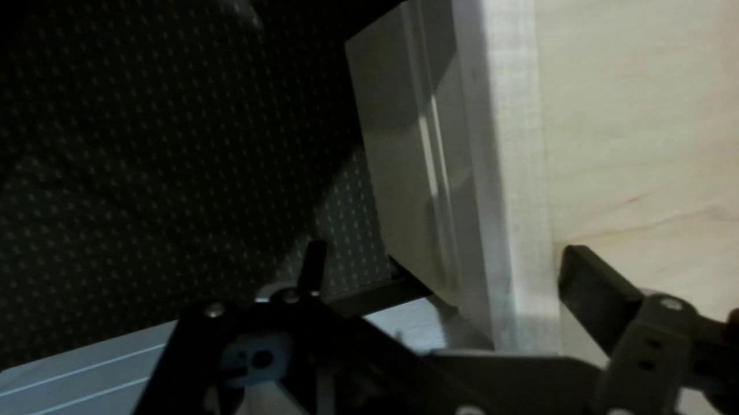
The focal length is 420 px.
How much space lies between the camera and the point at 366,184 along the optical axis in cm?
90.9

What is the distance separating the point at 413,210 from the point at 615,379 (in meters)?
0.568

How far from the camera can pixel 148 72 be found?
74.9cm

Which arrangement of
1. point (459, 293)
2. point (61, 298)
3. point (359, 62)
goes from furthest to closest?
point (61, 298) > point (359, 62) > point (459, 293)

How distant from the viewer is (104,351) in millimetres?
609

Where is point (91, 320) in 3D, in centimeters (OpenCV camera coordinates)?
(-52.5, 21.0, 79.9)

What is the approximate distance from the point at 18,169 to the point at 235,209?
35.9cm

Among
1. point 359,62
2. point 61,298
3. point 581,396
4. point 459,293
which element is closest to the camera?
point 581,396

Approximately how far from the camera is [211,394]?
0.269 ft

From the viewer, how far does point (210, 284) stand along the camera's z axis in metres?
0.851

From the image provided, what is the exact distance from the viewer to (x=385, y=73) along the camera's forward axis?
0.605m

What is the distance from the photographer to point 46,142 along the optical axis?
72.5cm

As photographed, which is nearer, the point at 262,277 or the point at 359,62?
the point at 359,62

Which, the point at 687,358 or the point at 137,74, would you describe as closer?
the point at 687,358

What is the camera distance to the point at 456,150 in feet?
1.519

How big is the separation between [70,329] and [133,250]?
186 mm

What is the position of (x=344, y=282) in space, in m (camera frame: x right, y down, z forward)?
(-0.055, 0.163, 0.939)

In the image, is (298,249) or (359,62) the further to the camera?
(298,249)

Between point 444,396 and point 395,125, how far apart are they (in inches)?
22.55

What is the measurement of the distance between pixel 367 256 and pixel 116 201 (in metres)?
0.501

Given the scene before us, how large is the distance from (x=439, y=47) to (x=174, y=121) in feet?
1.792

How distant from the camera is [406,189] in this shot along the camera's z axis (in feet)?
2.132

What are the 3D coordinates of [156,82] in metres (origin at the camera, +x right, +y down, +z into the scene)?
(-0.380, -0.227, 0.756)
